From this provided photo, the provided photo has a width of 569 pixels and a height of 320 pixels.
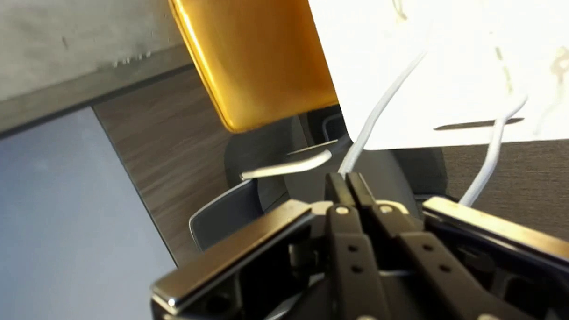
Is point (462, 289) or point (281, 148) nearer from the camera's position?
point (462, 289)

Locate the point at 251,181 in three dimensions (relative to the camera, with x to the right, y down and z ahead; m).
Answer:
(-0.107, 0.071, 1.101)

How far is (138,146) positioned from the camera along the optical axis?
1142mm

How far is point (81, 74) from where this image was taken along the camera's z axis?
0.45m

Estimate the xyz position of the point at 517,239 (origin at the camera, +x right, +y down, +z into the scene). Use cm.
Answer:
(7.1, 2.4, 10.3)

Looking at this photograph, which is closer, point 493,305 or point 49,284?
point 493,305

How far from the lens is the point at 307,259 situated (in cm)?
12.3

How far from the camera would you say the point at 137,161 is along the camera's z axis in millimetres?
1139

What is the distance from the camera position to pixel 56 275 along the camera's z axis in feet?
3.18

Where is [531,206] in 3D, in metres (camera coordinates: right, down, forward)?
(0.950, 0.180, 1.311)

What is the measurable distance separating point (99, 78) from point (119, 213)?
0.73 m

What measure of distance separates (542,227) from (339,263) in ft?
5.23

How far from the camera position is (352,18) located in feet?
1.53

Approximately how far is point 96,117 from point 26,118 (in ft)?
2.25

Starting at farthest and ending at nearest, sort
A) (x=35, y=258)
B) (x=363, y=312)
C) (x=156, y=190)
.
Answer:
(x=156, y=190) > (x=35, y=258) > (x=363, y=312)

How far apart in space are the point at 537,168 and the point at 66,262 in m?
1.58

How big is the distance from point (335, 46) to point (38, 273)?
1.00m

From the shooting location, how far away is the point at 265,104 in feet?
1.65

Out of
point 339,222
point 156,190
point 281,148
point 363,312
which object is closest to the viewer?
point 363,312

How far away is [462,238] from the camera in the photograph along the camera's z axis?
0.375 feet

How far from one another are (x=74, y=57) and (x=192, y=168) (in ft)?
2.72

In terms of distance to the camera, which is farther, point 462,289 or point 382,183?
point 382,183

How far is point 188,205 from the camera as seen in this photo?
1.24 m
